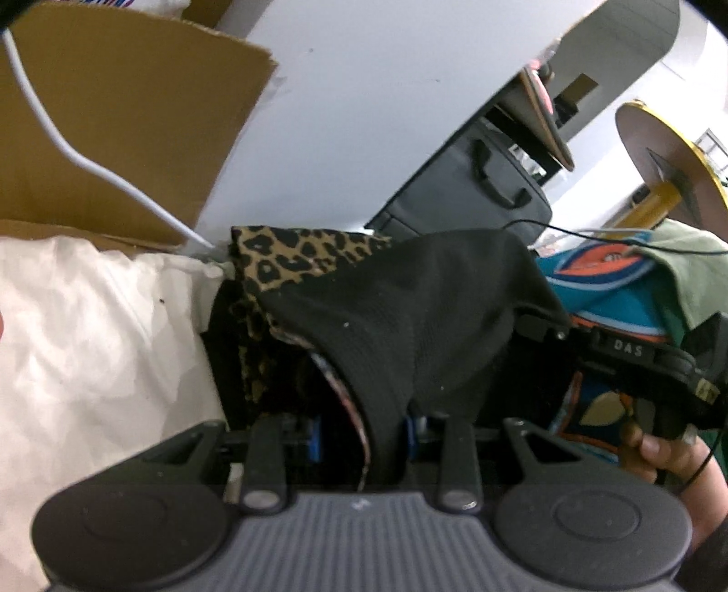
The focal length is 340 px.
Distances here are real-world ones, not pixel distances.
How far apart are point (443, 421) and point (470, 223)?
560 millimetres

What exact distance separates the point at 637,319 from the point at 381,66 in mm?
326

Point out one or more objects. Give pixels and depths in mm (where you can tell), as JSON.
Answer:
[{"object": "white bedding", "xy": [86, 336], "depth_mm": 166}, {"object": "folded black garment", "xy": [409, 328]}, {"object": "leopard-print cloth", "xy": [290, 259], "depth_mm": 252}]

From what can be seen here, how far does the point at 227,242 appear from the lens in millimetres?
318

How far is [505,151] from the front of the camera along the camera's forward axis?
0.520m

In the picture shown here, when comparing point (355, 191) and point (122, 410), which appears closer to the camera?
point (122, 410)

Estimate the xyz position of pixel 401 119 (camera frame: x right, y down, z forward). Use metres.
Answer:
(0.037, -0.182, 0.265)

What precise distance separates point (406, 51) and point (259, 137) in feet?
0.456

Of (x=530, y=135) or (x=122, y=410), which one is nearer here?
(x=122, y=410)

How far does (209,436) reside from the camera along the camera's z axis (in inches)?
3.30

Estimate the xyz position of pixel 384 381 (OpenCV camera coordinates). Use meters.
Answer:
(0.008, 0.021, 0.115)

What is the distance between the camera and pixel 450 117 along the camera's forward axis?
0.277 meters

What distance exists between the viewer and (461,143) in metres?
0.487

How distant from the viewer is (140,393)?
0.178 m

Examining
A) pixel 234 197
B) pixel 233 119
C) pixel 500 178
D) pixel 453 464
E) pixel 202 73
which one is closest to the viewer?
pixel 453 464

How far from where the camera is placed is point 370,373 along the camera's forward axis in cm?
11.3

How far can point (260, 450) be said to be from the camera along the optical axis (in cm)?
7.8

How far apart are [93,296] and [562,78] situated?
162.33 inches
